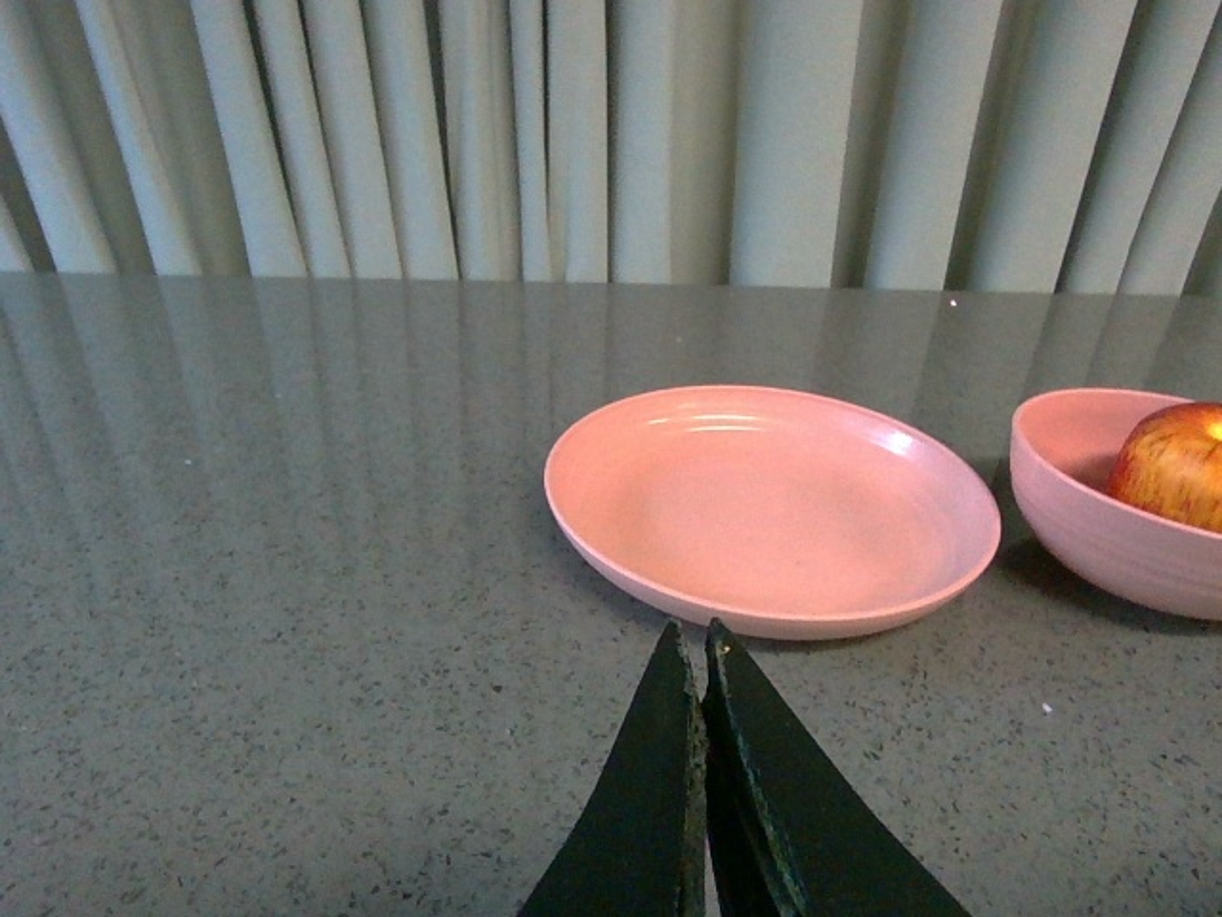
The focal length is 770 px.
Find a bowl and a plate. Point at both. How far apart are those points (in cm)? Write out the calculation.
Bowl: at (1106, 547), depth ≈ 26.8 cm
Plate: at (764, 507), depth ≈ 34.9 cm
Gap across the image ≈ 10.6 cm
Depth gap = 34.9 − 26.8 = 8.1 cm
Distance = √(gap across the image² + depth gap²) = √(10.6² + 8.1²) = 13.3 cm
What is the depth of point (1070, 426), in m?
0.351
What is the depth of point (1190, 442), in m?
0.292
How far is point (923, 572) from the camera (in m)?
0.303
